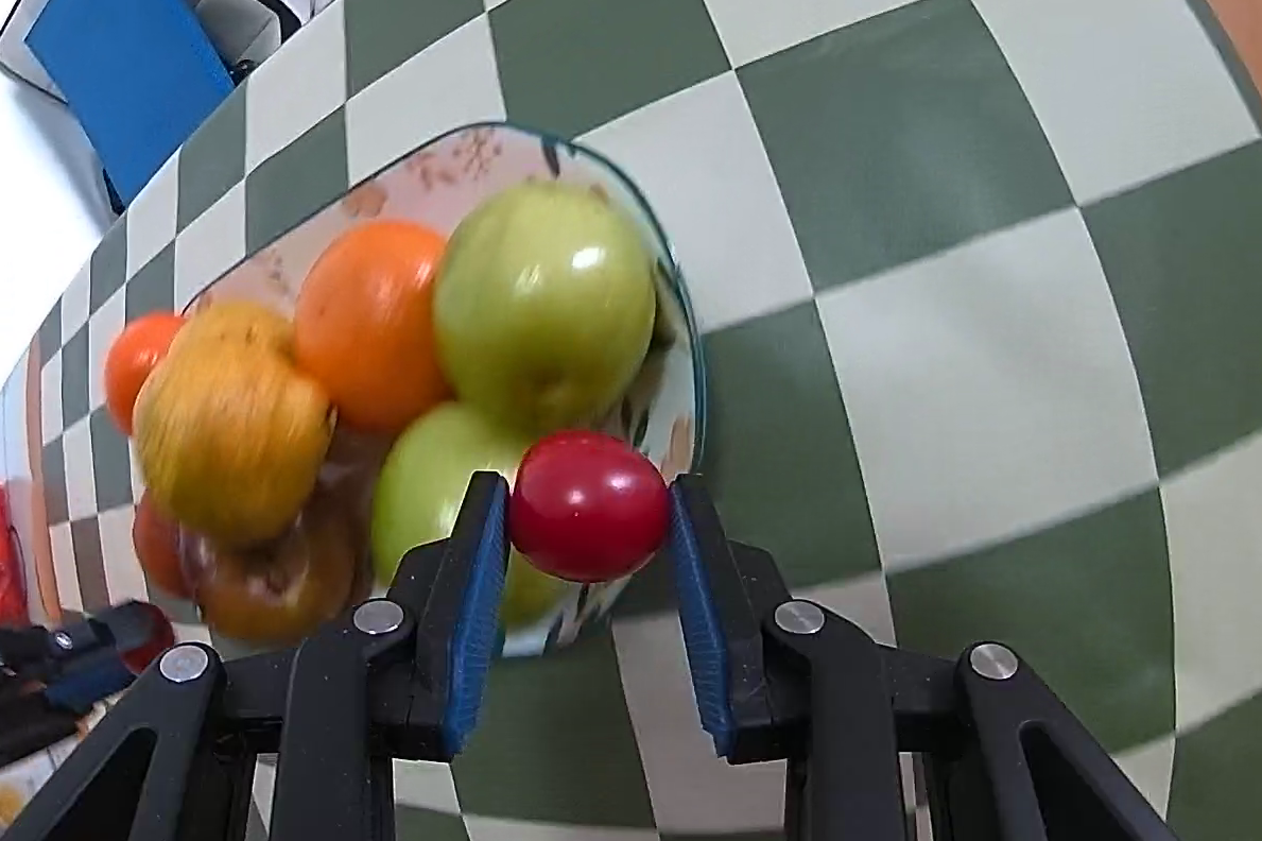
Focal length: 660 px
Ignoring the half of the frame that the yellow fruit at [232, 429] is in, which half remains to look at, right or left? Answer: right
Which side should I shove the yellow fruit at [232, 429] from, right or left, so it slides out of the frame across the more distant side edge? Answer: left
